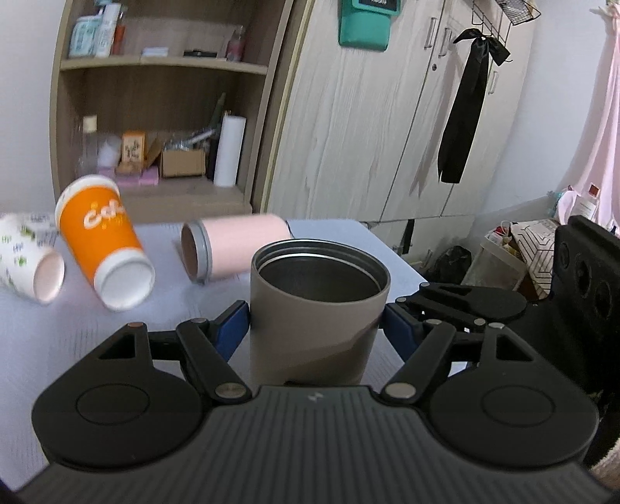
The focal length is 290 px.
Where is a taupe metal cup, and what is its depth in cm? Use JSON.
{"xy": [316, 310], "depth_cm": 11.0}
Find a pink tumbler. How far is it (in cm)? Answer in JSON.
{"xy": [236, 248], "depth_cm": 28.0}
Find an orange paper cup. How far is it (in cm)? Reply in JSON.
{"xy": [105, 248], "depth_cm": 19.9}
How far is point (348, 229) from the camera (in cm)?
48.5
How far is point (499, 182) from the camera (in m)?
1.19
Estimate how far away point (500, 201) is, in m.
1.19
